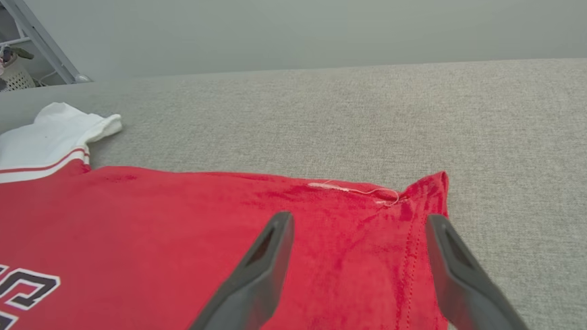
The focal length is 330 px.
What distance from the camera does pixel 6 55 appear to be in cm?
141.7

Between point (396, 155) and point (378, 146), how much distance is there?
17 mm

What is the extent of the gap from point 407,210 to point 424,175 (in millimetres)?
38

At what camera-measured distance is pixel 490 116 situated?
9.25 inches

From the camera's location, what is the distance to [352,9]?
0.50 metres

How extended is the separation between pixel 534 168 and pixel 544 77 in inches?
4.97

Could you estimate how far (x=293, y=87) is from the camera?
33.8 cm

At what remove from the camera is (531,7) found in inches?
15.90

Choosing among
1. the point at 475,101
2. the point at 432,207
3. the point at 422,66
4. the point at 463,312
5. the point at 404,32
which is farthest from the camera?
the point at 404,32

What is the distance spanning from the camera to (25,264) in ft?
0.78

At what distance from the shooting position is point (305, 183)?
21.9 cm

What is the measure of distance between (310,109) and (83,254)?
19.5 centimetres

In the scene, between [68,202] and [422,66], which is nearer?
[68,202]

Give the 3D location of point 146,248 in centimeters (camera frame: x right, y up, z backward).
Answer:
(-9.0, -5.2, -21.8)

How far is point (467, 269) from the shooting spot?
0.07 meters

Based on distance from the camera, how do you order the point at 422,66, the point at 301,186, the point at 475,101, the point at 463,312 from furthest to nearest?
the point at 422,66, the point at 475,101, the point at 301,186, the point at 463,312

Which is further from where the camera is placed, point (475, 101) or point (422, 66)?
point (422, 66)

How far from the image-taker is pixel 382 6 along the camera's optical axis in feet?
1.56

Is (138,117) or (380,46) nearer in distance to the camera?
(138,117)

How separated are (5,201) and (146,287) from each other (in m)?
0.18

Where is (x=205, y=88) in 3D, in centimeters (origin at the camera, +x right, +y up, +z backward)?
(-9.1, 7.9, -37.3)

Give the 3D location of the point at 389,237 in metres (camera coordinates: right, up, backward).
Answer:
(0.052, -0.039, -0.173)

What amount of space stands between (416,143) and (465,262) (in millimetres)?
165
